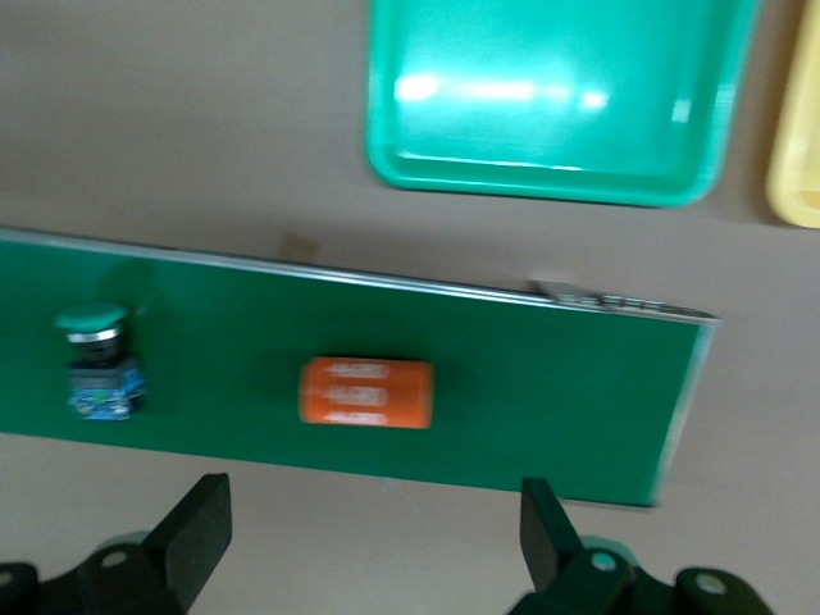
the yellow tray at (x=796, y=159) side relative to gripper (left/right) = Right.
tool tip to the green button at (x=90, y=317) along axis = 6.9 inches.
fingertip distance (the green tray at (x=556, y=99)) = 12.4 inches.
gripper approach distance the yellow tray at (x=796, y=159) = 8.8 inches.
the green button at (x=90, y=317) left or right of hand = Left.
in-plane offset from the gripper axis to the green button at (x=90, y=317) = Left by 8.1 inches, up by 1.4 inches.
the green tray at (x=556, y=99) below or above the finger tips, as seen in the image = Above.
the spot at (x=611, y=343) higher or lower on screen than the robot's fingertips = Higher.
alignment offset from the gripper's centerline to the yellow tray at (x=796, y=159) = Right by 11.9 inches, up by 5.8 inches.
